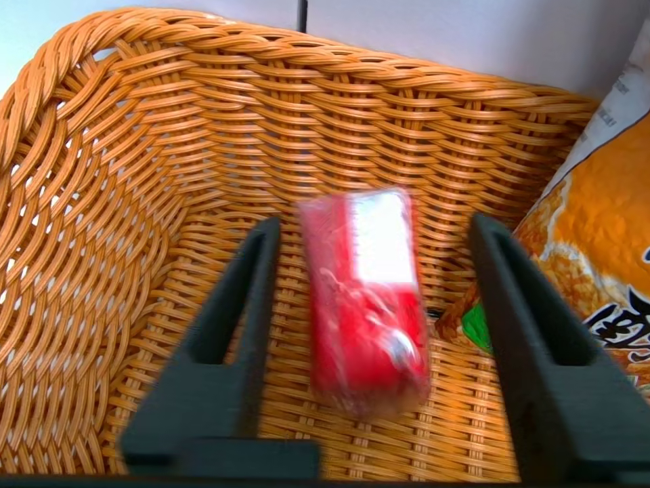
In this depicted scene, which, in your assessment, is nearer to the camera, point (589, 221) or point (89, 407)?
point (589, 221)

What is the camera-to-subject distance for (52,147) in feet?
0.477

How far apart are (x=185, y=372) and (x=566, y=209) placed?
12.5 centimetres

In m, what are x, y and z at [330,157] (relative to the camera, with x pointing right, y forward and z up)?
(0.003, 0.189, 0.037)

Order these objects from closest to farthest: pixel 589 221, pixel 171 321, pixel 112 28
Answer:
pixel 589 221 < pixel 112 28 < pixel 171 321

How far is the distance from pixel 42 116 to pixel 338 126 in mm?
103

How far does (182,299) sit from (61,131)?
0.265 feet

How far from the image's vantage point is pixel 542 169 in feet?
0.569

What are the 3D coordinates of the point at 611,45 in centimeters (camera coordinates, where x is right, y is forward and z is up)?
(9.7, 14.6, 6.7)

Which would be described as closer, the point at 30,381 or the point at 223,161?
the point at 30,381

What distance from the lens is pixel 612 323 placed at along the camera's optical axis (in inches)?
5.15

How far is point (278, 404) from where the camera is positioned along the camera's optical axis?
18.0 cm

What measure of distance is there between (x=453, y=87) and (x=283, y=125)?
6.8 cm

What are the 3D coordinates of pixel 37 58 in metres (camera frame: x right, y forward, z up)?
(-0.095, 0.147, 0.061)

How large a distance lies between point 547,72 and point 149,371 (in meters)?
0.193

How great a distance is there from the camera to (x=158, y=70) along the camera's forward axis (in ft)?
0.551

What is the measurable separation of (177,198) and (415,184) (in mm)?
107

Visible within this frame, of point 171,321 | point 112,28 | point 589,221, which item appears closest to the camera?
point 589,221

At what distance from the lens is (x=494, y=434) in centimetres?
17.8

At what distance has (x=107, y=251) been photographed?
0.170m

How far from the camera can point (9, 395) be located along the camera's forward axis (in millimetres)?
133

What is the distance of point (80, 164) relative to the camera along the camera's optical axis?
0.514 feet

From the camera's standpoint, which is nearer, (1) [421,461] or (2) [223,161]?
(1) [421,461]
